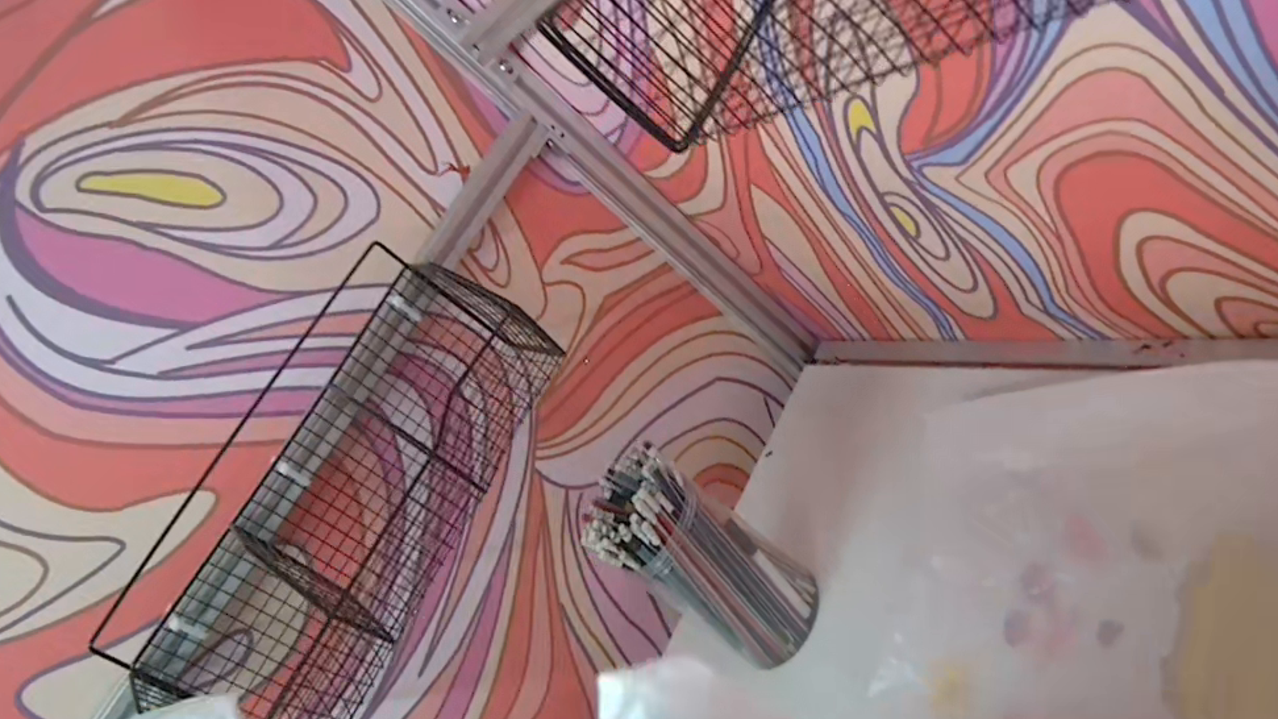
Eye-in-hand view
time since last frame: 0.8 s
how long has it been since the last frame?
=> it has been 0.8 seconds since the last frame.
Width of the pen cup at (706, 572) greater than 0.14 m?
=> no
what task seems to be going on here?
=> it's hard to say for sure, but it may be tidying or handling art supplies at a paint-stained table.
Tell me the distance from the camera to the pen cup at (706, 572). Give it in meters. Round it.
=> 0.67 m
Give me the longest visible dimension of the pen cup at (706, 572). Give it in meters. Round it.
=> 0.20 m
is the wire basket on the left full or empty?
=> it looks empty
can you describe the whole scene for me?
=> a white, paint-stained surface sits in a corner against walls covered in swirly red, pink, purple and cream patterns. a clear container packed with thin sticks or pencils stands on it, and black wire baskets hang on metal rails nearby. the view is tilted, so everything looks slanted.
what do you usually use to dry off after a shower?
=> a towel
